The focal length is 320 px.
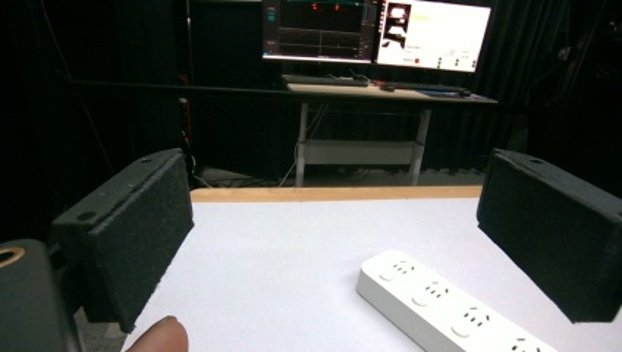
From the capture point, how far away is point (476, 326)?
28.5 centimetres

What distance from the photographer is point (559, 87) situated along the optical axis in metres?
1.32

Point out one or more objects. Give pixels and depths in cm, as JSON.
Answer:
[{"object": "power strip", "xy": [448, 308], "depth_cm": 30.3}]

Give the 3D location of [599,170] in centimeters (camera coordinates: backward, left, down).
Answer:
(-128.5, -117.1, -2.3)

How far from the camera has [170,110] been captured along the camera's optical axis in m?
1.53

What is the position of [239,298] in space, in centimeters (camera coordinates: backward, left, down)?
(-33.7, 7.6, 13.0)

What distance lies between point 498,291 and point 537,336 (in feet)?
0.21

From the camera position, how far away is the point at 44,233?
1203 mm

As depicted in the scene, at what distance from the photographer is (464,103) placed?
53.31 inches

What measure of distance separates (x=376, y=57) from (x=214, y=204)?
164.6cm

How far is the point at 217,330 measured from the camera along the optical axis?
0.30 metres

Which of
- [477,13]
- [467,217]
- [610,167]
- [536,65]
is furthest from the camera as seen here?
[536,65]

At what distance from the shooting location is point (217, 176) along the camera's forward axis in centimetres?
242.7

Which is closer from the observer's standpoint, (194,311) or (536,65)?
(194,311)

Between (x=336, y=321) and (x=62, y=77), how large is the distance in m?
1.37

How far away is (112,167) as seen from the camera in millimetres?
1370

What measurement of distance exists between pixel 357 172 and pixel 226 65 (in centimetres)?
130.0

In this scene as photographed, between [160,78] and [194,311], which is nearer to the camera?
[194,311]
